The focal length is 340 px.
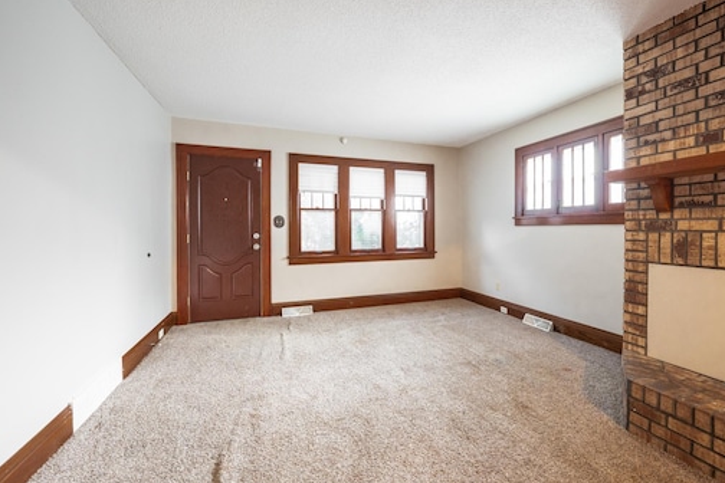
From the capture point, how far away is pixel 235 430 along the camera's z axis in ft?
7.40

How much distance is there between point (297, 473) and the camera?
1826 mm

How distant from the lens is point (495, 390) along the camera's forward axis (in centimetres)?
262

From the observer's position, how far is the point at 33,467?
1951 mm

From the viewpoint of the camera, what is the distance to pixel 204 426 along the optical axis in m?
2.33

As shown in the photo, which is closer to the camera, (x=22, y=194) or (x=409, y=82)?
(x=22, y=194)

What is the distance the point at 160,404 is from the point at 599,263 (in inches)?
162

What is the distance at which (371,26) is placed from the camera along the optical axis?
2.41 metres

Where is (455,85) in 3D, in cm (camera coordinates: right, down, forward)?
(96, -159, 336)

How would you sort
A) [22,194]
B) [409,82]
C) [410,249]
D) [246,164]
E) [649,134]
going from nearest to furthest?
[22,194]
[649,134]
[409,82]
[246,164]
[410,249]

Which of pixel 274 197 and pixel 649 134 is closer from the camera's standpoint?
pixel 649 134

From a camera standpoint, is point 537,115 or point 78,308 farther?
point 537,115

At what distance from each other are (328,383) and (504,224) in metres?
3.36

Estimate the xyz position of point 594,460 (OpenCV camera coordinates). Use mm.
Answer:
(1249, 1166, 1780)

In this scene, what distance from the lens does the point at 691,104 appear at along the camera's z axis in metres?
1.99

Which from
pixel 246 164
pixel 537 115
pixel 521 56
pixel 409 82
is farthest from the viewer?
pixel 246 164

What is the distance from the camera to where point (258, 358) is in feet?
11.4

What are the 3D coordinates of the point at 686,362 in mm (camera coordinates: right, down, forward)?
(2083, 774, 2057)

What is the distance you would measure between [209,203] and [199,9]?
284 centimetres

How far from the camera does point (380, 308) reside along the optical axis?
5406 mm

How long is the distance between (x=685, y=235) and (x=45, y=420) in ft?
12.9

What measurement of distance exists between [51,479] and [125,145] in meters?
2.49

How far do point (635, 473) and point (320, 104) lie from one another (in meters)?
4.07
